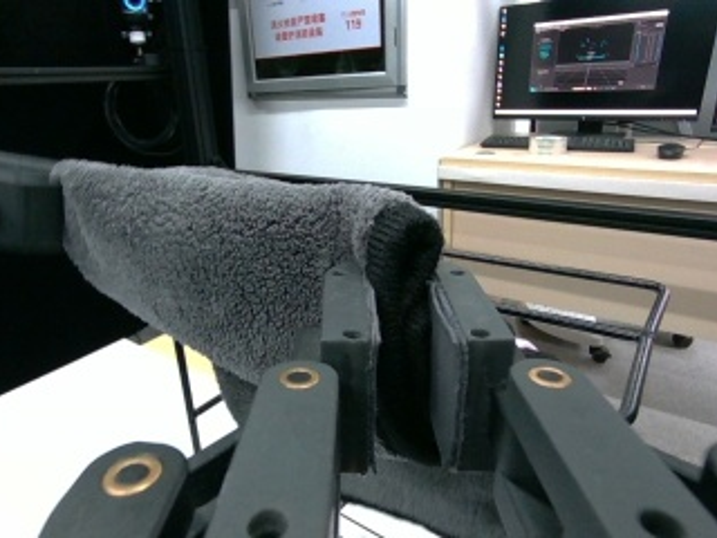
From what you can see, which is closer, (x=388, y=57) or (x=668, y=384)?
(x=388, y=57)

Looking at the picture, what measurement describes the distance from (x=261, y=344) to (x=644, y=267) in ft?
4.43

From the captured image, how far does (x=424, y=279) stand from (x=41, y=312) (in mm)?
1671

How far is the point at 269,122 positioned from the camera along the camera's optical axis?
1.73m

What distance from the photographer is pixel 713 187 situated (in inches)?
41.81

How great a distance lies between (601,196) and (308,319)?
1.26m

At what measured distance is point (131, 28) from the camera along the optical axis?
1.41 meters

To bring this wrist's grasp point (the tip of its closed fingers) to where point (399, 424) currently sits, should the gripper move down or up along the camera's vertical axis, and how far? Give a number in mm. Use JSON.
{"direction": "down", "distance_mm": 22}

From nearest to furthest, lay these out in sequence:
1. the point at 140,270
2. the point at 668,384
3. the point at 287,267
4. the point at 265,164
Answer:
the point at 287,267
the point at 140,270
the point at 668,384
the point at 265,164

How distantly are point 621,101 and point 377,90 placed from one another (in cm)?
74.7

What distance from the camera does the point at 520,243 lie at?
140.0cm

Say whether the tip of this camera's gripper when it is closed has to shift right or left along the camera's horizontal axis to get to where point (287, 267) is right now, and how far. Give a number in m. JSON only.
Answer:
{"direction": "left", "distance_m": 0.022}

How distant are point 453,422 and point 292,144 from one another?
1708 mm

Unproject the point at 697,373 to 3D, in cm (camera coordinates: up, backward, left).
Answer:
(-34.3, -160.4, -111.4)

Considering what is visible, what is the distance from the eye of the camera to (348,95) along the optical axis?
1522 mm

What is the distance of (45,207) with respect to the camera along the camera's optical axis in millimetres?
160

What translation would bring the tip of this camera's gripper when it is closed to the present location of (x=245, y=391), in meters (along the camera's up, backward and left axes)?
(-0.024, -0.016, 0.037)

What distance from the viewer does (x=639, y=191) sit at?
3.761 feet

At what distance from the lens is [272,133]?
1739mm

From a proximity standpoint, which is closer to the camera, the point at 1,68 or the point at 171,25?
the point at 1,68

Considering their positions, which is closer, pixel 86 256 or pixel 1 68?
pixel 86 256

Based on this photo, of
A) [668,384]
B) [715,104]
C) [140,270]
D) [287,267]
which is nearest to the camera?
[287,267]

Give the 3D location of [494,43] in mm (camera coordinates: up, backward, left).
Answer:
(758, -1640, -455)

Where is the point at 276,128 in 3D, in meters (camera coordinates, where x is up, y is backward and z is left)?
(0.497, -1.721, 0.292)

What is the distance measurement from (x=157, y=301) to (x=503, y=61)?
1.76m

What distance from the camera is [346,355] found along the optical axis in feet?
0.23

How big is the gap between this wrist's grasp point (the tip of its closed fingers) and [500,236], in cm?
138.2
